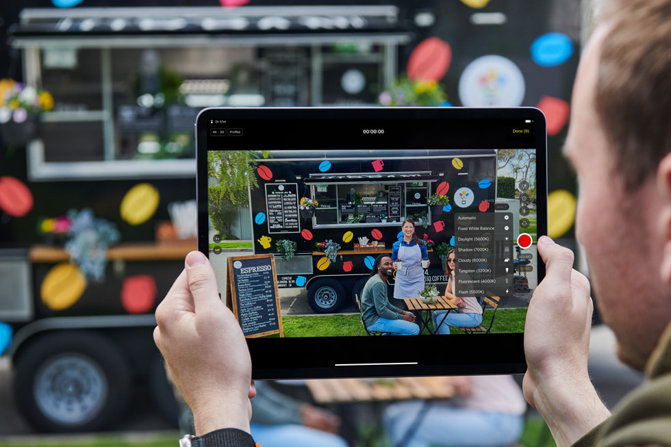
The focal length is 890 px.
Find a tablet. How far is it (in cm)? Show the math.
Position in the image: (355, 217)
Endpoints: (198, 220), (535, 247)
Size in pixels = √((535 − 198)² + (247 − 220)²) = 338 px
Real size ≈ 27.9 cm
Depth = focal length × real size / size in pixels = 890 × 27.9 / 338 = 73.5 cm
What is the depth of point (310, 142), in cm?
72.9
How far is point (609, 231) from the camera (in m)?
0.596
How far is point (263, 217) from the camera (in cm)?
72.9
